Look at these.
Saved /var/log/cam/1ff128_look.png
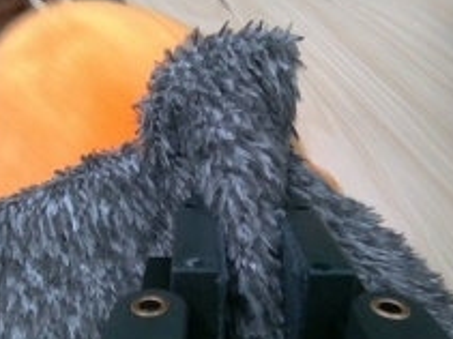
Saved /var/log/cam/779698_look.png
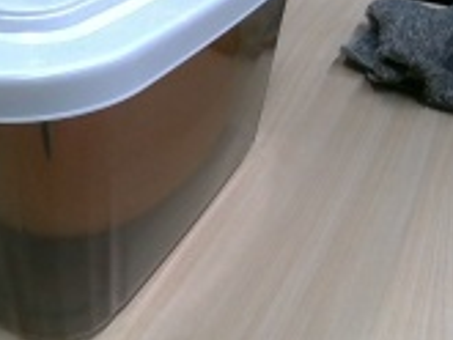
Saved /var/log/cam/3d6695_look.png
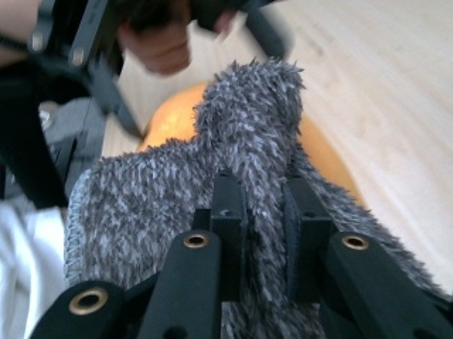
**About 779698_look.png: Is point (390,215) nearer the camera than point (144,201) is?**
No

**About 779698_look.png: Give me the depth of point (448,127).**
From where the picture was taken, point (448,127) is about 39.8 centimeters away.

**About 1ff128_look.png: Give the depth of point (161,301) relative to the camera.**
The camera sees point (161,301) at a depth of 6.7 centimeters.

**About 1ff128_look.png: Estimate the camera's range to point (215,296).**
The range from the camera to point (215,296) is 7.1 centimeters.

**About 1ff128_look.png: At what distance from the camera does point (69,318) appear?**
The estimated depth of point (69,318) from the camera is 8.6 centimeters.

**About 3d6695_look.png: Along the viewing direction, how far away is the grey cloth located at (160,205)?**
The grey cloth located at (160,205) lies at roughly 9.5 centimeters from the camera.

